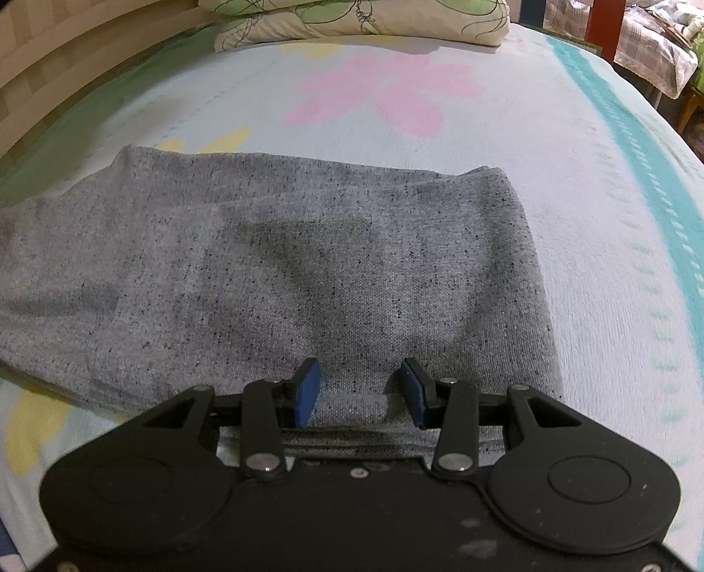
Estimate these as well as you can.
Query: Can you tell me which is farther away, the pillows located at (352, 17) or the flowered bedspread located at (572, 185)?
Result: the pillows
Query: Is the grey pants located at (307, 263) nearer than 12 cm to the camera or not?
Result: no
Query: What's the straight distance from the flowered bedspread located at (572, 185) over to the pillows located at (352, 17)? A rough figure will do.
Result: ~55 cm
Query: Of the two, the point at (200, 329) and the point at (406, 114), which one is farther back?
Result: the point at (406, 114)
